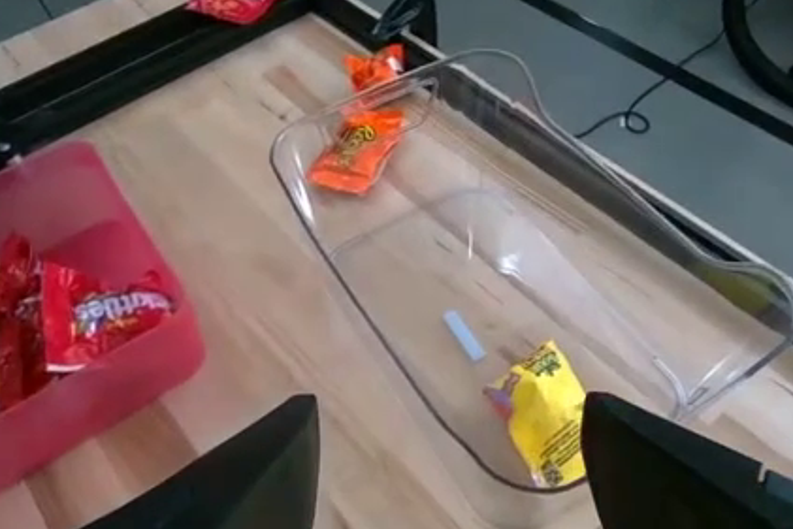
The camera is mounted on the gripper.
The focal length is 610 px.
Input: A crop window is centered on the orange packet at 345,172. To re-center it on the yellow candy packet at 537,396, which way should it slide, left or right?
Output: right
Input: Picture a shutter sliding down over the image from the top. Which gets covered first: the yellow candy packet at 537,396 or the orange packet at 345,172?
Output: the orange packet
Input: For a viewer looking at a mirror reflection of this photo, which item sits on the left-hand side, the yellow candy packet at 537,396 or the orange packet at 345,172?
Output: the yellow candy packet
